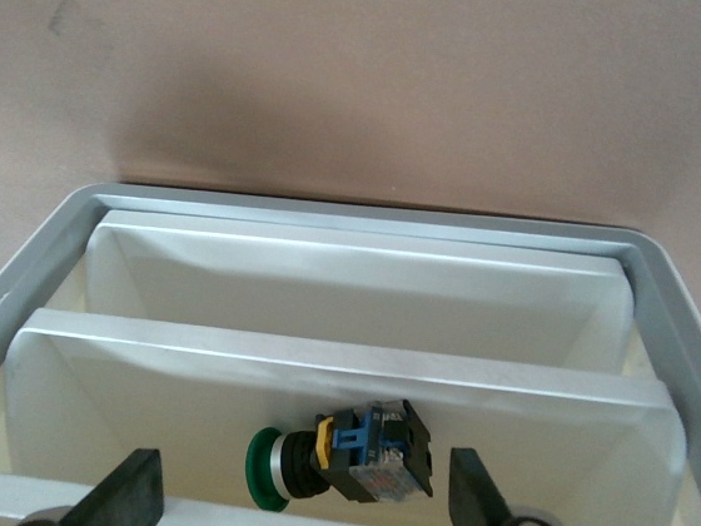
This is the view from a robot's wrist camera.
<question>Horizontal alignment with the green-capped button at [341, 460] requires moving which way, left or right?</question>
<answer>Right.</answer>
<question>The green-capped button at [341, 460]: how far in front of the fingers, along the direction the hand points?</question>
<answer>About 3.3 cm.</answer>
